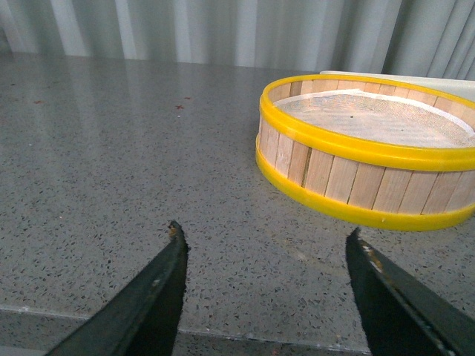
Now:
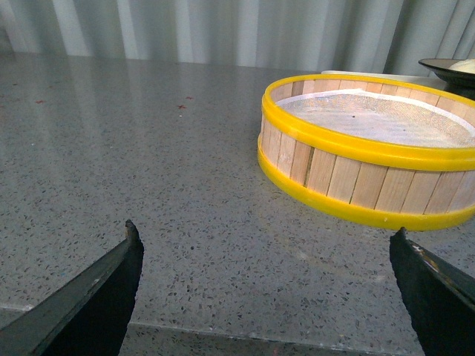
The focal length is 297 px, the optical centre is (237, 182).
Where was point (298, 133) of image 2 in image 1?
[296, 133]
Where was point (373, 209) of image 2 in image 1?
[371, 209]
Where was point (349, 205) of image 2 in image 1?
[346, 205]
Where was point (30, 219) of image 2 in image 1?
[27, 220]
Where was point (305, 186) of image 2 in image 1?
[303, 186]
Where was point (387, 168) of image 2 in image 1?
[385, 169]
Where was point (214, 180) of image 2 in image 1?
[211, 180]
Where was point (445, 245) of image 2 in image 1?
[443, 245]
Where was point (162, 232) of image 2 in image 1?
[160, 232]
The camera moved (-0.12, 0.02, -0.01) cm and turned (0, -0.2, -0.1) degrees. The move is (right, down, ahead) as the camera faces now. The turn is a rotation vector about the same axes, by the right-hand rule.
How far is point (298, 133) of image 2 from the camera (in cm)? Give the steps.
Match in image 1: (296, 133)
Lens distortion: small
With the camera's turn undone = (296, 133) rotated by (0, 0.2, 0.1) degrees = (297, 133)
Parallax in x = 297 - 298 = -1 px, too small to triangulate
Depth by eye: about 22.6 cm
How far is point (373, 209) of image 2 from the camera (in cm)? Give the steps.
Match in image 1: (371, 209)
Lens distortion: small
With the camera's turn undone = (371, 209) rotated by (0, 0.2, 0.1) degrees = (372, 209)
Parallax in x = 372 - 373 = -1 px, too small to triangulate
Depth by eye: about 21.9 cm
